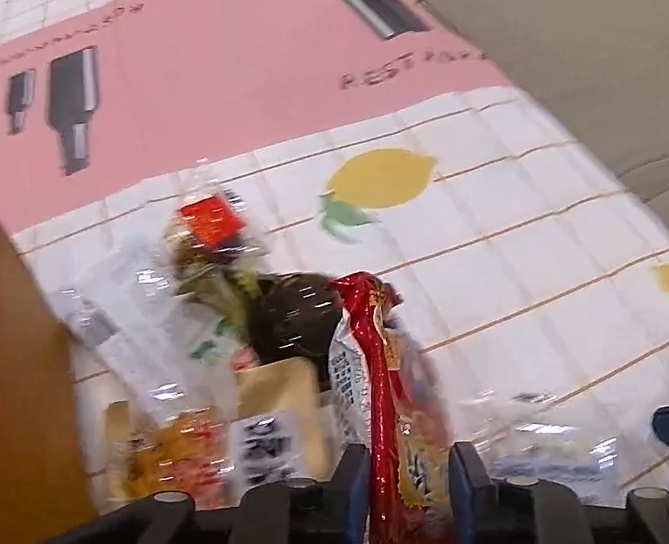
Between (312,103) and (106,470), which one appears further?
(312,103)

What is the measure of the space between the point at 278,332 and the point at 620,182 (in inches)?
10.08

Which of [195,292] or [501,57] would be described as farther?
[501,57]

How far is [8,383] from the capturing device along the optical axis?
0.589 feet

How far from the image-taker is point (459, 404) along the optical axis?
25.1 centimetres

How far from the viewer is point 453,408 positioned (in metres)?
0.250

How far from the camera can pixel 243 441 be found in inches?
7.59

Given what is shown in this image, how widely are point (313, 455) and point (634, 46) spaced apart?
0.459m

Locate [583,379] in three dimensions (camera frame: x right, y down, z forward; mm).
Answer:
(115, 49, 254)

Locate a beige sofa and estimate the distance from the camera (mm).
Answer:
[570,12], 483 mm

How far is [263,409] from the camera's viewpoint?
0.654 feet

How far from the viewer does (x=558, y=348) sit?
26.5cm

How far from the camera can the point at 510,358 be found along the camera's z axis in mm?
263

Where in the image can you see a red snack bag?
(405, 421)

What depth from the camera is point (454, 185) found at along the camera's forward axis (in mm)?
332

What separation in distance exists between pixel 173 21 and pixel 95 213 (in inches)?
9.05

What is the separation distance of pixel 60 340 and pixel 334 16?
13.34 inches

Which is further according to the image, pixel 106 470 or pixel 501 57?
pixel 501 57

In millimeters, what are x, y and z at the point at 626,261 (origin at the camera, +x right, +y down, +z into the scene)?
(158, -8, 294)
